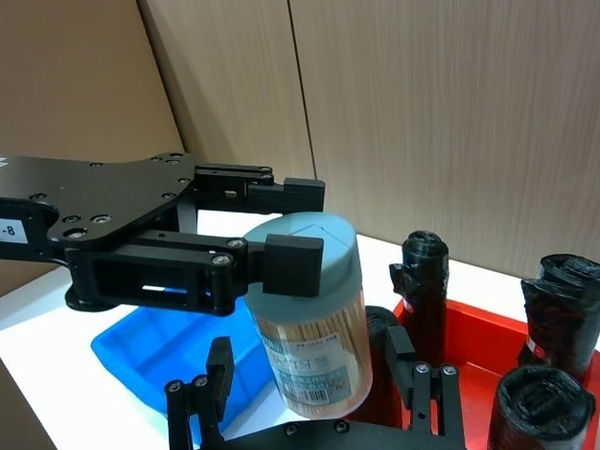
- Could you estimate how far point (542,112) is from the camera?
- The camera is 40.0 centimetres from point (542,112).
- At what distance from the camera does point (124,206) appear?
- Roughly 14.1 centimetres from the viewpoint.
- Is the cotton swab jar nearer to the point the photo was taken from than point (296,131)? Yes or no? Not visible? Then just say null.
- Yes
